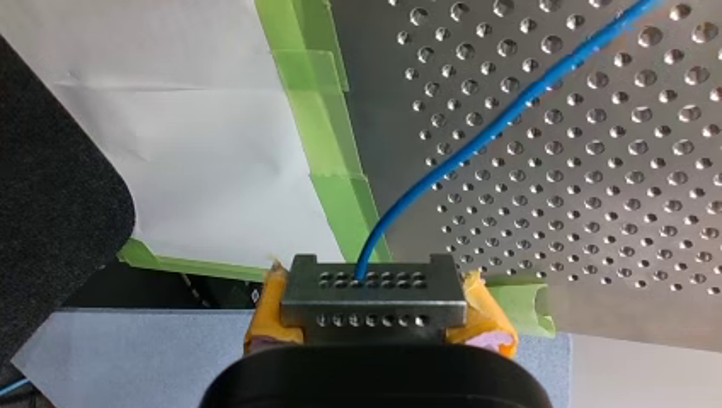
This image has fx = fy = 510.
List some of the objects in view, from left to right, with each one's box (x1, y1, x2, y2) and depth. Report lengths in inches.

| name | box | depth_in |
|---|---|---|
| white paper sheet | [0, 0, 342, 267] | 14.2 |
| black fabric chair | [0, 37, 135, 364] | 18.8 |

